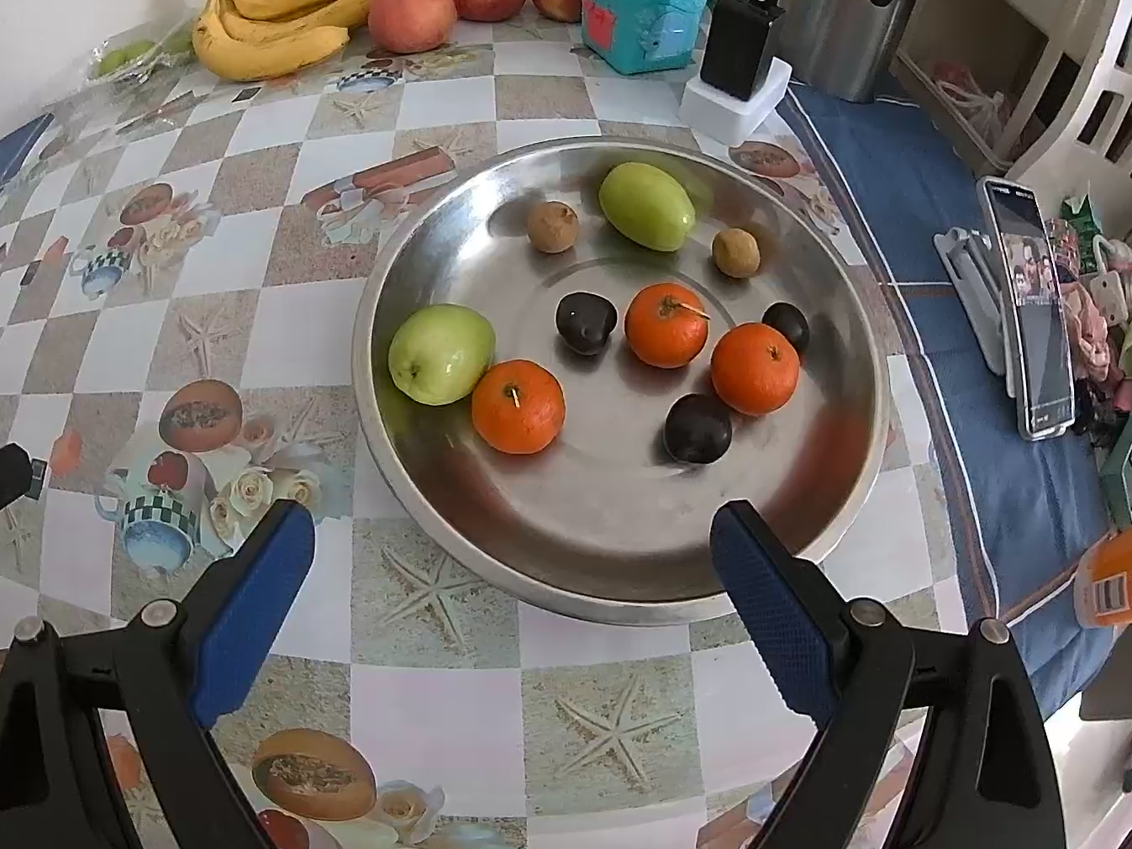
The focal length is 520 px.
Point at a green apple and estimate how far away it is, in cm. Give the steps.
Pixel: (443, 344)
Edge pixels: (410, 396), (468, 309)
Span in the image = √((468 - 410)² + (396 - 309)²) = 105 px
Actual span ≈ 4.1 cm
Depth = focal length · actual span / span in the image = 520 · 4.1 / 105 = 20.3 cm
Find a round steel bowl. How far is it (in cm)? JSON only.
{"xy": [597, 526], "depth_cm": 19.3}
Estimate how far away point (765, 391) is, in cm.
19.0
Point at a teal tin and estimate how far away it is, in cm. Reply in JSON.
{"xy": [644, 2], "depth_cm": 28.1}
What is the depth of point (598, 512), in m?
0.20
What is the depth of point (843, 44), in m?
0.31
